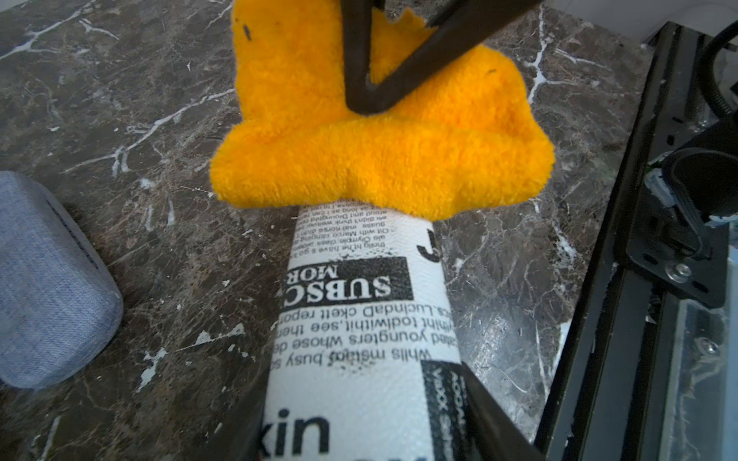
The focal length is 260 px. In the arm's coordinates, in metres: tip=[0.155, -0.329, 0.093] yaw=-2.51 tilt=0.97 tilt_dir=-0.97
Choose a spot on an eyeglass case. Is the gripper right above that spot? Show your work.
Eyeglass case: at (359, 319)
Going straight down, the gripper lands at: (366, 375)
Error right in the image ≈ -0.003 m
Error up in the image ≈ 0.015 m
Image right, in the arm's axes = (cos(yaw), sin(yaw)) = (cos(-2.51), sin(-2.51)) = (-0.807, -0.590)
Image up, in the arm's axes = (-sin(yaw), cos(yaw)) = (0.590, -0.807)
Move = error right * image right + error up * image up = -0.003 * (-0.807, -0.590) + 0.015 * (0.590, -0.807) = (0.011, -0.010) m
Goal = tip + move = (0.155, -0.329) + (0.011, -0.010) = (0.166, -0.339) m
Length of the move = sqrt(0.011^2 + (-0.010)^2) = 0.015 m
Lined up (within 0.02 m)? 0.015 < 0.02, so yes
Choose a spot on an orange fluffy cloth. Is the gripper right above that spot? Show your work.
Orange fluffy cloth: at (378, 159)
Going straight down, the gripper lands at: (366, 375)
Error right in the image ≈ 0.004 m
Error up in the image ≈ 0.066 m
Image right, in the arm's axes = (cos(yaw), sin(yaw)) = (cos(-2.51), sin(-2.51)) = (-0.807, -0.590)
Image up, in the arm's axes = (-sin(yaw), cos(yaw)) = (0.590, -0.807)
Move = error right * image right + error up * image up = 0.004 * (-0.807, -0.590) + 0.066 * (0.590, -0.807) = (0.036, -0.056) m
Goal = tip + move = (0.155, -0.329) + (0.036, -0.056) = (0.191, -0.385) m
Length of the move = sqrt(0.036^2 + (-0.056)^2) = 0.067 m
Lined up (within 0.02 m)? 0.067 >= 0.02, so no
